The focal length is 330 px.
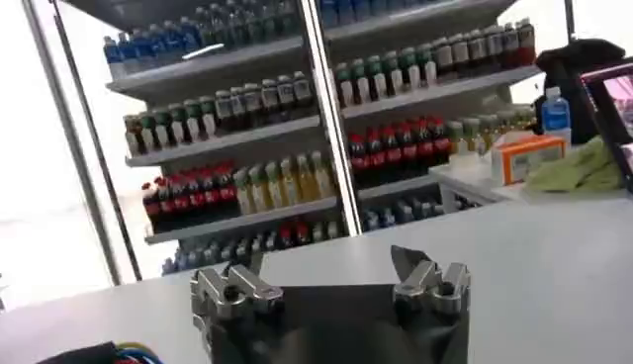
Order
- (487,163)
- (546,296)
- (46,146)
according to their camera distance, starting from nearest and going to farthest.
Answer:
(546,296) → (487,163) → (46,146)

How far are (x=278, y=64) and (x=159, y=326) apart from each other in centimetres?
137.3

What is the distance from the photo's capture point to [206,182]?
1.474 metres

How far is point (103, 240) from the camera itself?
2.142 meters

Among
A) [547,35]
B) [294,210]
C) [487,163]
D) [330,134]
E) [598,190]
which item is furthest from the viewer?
[547,35]

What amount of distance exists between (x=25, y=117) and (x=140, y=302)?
7.379 ft

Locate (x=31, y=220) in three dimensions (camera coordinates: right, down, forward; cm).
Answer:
(-195.2, 21.4, 218.8)

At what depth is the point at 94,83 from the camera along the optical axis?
6.589 ft

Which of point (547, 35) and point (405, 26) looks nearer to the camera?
point (405, 26)

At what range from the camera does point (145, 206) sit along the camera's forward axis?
4.888ft

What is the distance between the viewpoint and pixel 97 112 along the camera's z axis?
2.046 metres

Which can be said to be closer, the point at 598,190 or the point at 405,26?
the point at 598,190

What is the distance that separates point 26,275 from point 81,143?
41.15 inches

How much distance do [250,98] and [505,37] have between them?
1.123m

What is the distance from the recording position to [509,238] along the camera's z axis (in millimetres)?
518

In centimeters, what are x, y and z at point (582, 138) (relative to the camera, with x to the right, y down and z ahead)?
(88.6, -16.6, 109.5)

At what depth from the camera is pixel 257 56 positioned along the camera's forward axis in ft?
4.655

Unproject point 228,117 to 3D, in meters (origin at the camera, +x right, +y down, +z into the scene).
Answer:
(-0.407, -0.317, 1.462)

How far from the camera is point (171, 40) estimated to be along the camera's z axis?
143.6 cm

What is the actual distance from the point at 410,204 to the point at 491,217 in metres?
0.914

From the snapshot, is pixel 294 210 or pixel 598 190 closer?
pixel 598 190

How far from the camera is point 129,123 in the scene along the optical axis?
1473mm

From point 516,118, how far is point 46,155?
2.725m
